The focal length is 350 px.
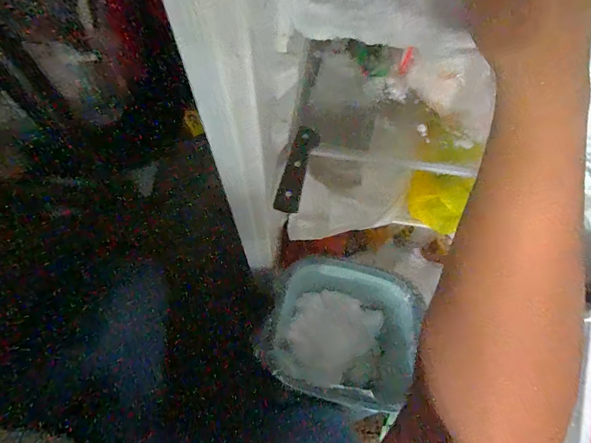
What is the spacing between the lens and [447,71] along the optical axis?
43.6 centimetres

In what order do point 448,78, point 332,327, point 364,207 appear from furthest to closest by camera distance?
point 332,327 → point 364,207 → point 448,78

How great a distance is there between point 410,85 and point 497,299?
0.324m

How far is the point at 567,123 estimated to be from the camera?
0.222m

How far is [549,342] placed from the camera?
0.757ft

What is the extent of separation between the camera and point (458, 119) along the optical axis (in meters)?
0.467

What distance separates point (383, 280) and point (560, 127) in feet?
1.449

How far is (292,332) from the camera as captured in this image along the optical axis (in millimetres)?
626

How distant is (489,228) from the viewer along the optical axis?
244 millimetres

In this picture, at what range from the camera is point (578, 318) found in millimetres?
222

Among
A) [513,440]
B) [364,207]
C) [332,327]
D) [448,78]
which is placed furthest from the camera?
[332,327]

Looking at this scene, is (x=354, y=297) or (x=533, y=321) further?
(x=354, y=297)

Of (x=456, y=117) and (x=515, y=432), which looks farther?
(x=456, y=117)

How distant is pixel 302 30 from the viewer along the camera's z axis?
283mm

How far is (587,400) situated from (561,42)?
293 millimetres

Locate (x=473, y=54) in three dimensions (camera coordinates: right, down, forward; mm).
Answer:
(208, -196, 413)

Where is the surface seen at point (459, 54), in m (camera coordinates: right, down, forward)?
(0.196, -0.199, 0.420)

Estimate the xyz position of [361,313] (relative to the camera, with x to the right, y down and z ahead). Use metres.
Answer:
(0.123, 0.173, 0.660)

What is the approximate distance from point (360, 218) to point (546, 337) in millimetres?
346

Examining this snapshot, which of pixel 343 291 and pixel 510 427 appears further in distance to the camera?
pixel 343 291

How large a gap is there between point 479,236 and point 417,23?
0.550ft

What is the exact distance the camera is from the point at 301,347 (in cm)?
61.5

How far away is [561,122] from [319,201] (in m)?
0.360
